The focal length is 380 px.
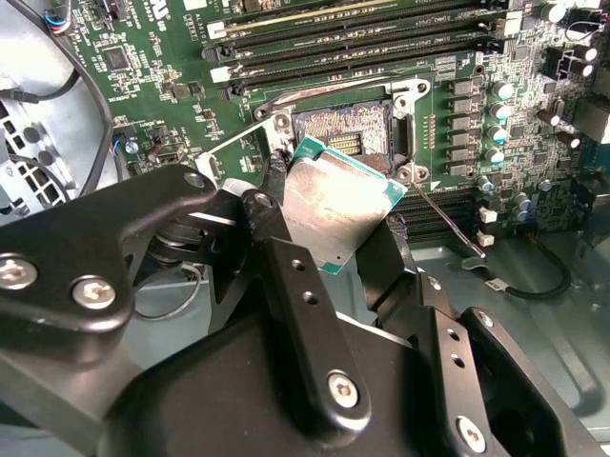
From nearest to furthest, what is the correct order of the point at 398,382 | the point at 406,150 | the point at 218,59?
the point at 398,382
the point at 218,59
the point at 406,150

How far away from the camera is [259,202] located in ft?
0.396

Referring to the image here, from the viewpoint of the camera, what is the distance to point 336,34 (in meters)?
0.198

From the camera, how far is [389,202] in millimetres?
147

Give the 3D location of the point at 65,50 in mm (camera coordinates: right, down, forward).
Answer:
(-128, -94, 200)

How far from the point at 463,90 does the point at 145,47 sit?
17.9 centimetres

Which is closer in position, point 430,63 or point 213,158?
point 430,63

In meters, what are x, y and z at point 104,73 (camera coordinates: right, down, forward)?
(-0.115, -0.088, 0.215)

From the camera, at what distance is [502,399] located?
0.095 metres

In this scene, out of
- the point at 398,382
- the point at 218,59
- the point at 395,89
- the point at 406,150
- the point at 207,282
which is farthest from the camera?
the point at 207,282

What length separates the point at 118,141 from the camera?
0.220 meters

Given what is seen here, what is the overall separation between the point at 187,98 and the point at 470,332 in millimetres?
195

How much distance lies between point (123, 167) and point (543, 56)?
260 mm

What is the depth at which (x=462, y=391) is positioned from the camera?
0.252ft

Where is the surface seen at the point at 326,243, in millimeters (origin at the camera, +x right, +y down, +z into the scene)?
(9, 7, 154)

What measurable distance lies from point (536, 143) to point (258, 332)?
23.3cm

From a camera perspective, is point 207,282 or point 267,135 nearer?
point 267,135

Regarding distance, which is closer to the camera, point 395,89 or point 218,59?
point 218,59

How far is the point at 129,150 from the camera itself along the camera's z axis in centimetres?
23.9

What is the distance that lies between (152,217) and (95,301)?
2.9 cm

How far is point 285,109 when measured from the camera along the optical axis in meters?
0.220

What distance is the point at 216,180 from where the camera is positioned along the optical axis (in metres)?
0.253

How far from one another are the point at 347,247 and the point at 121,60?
167 millimetres
